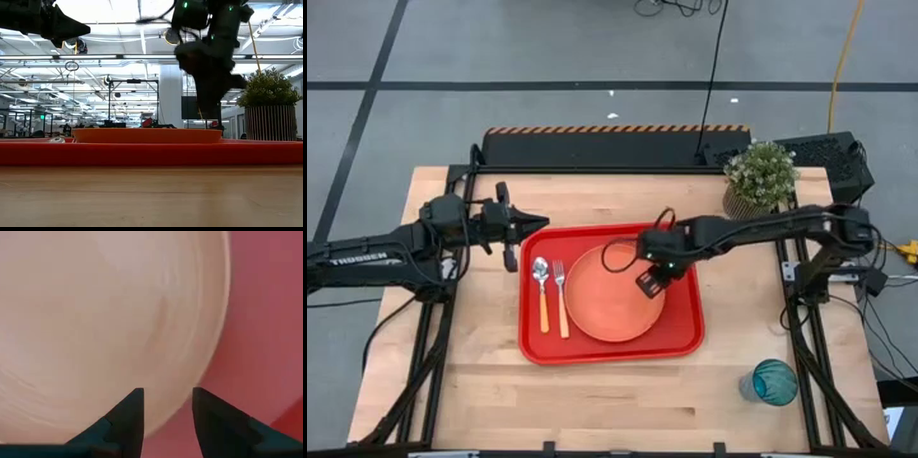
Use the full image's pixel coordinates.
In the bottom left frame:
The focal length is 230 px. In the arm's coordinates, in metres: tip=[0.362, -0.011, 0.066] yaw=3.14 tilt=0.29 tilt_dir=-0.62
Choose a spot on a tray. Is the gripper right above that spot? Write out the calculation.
Tray: pixel (286, 327)
Going straight down, the gripper lands at: (177, 370)
Error right in the picture ≈ 0.069 m
Error up in the picture ≈ 0.029 m
Picture right, in the arm's axes = (cos(yaw), sin(yaw)) = (cos(3.14), sin(3.14)) = (-1.000, 0.002)
Picture up, in the arm's axes = (-sin(yaw), cos(yaw)) = (-0.002, -1.000)
Move = error right × picture right + error up × picture up = 0.069 × (-1.000, 0.002) + 0.029 × (-0.002, -1.000) = (-0.069, -0.029) m
Target = tip + move = (0.362, -0.011) + (-0.069, -0.029) = (0.293, -0.040) m
Length of the move = √((-0.069)² + (-0.029)²) = 0.075 m
Lined up (within 0.02 m)? 0.075 ≥ 0.02, so no
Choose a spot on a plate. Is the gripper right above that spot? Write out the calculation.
Plate: pixel (58, 320)
Going straight down, the gripper lands at: (177, 370)
Error right in the picture ≈ -0.088 m
Error up in the picture ≈ 0.033 m
Picture right, in the arm's axes = (cos(yaw), sin(yaw)) = (cos(3.14), sin(3.14)) = (-1.000, 0.002)
Picture up, in the arm's axes = (-sin(yaw), cos(yaw)) = (-0.002, -1.000)
Move = error right × picture right + error up × picture up = -0.088 × (-1.000, 0.002) + 0.033 × (-0.002, -1.000) = (0.088, -0.033) m
Target = tip + move = (0.362, -0.011) + (0.088, -0.033) = (0.450, -0.044) m
Length of the move = √(0.088² + (-0.033)²) = 0.094 m
Lined up (within 0.02 m)? 0.094 ≥ 0.02, so no
